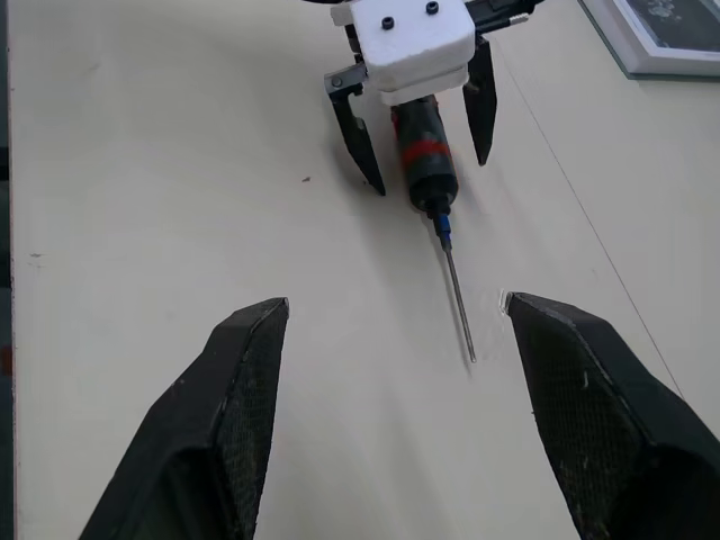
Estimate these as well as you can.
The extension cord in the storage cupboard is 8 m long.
I'd like the distance from the camera to point column 575, row 348. Round it.
7 centimetres.
Camera-to-electric screwdriver at column 424, row 162 range? Round it.
28 centimetres.
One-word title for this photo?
Robotics
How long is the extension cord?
The extension cord is 8 m long.
Work out how far point column 568, row 281 is from the camera's viewpoint. Round it.
31 centimetres.
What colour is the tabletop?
Off-white
How far into the scene is point column 459, row 168, counting from the camera? Round it.
33 centimetres.
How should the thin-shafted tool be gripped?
Hold it by its thick body and keep the thin shaft clear of anything it could poke.
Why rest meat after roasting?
Resting lets the juices settle so that less runs out when the meat is cut.
